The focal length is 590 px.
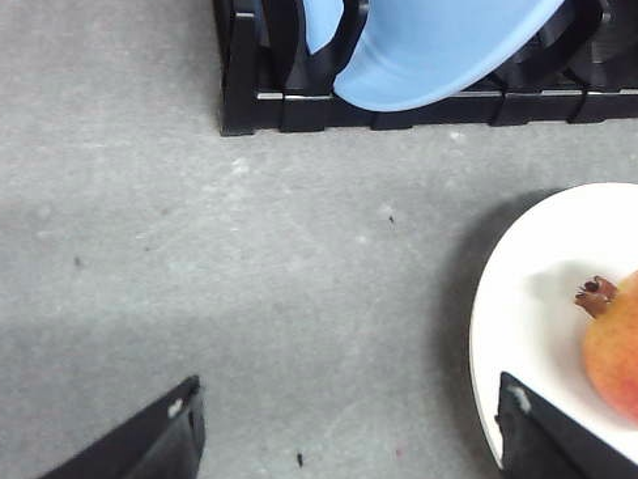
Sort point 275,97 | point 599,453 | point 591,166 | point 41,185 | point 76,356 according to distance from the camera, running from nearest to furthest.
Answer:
point 599,453
point 76,356
point 41,185
point 275,97
point 591,166

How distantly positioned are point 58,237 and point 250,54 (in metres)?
0.115

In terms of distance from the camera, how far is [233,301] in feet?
0.884

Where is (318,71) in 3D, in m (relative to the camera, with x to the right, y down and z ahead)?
(0.000, -0.081, 0.289)

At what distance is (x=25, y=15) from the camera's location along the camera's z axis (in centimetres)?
30.7

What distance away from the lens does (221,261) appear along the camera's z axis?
27.6cm

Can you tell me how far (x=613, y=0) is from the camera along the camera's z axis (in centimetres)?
38.2

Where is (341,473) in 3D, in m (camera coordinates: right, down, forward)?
(0.010, 0.098, 0.249)

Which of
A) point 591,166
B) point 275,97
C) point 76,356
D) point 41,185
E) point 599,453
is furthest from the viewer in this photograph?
point 591,166

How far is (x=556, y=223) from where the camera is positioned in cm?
30.2

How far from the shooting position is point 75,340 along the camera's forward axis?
9.80 inches

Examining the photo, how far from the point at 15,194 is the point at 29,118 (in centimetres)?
4.0

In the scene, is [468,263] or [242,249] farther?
[468,263]

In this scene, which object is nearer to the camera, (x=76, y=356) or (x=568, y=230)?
(x=76, y=356)

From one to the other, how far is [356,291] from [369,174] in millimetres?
66

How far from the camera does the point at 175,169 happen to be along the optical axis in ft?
0.952

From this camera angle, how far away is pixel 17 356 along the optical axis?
242mm

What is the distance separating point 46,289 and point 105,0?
16.0 cm

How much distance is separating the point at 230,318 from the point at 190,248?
1.50 inches

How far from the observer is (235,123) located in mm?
298

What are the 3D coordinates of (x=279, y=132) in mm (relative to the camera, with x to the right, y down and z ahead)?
(-21, -55, 311)

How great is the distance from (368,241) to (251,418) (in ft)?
0.334

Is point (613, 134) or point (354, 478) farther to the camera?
point (613, 134)
